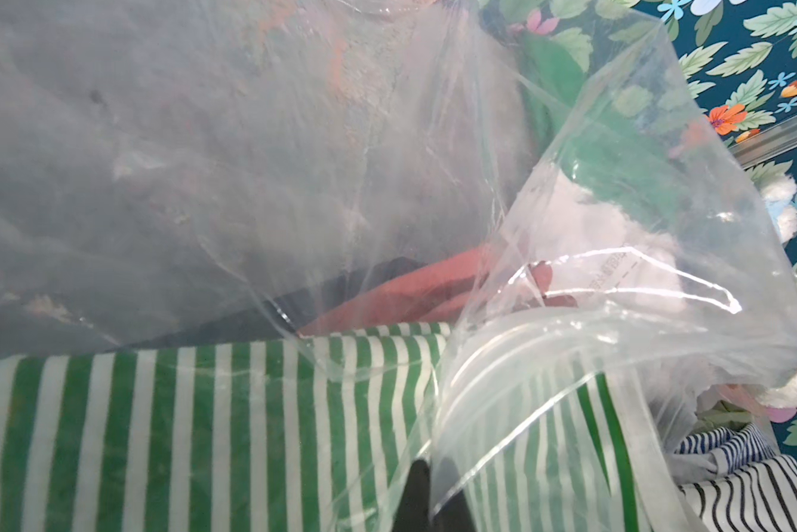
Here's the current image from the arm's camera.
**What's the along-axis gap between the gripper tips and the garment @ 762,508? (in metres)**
Still 0.137 metres.

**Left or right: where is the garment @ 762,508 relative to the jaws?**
Right, as far as I can tell.

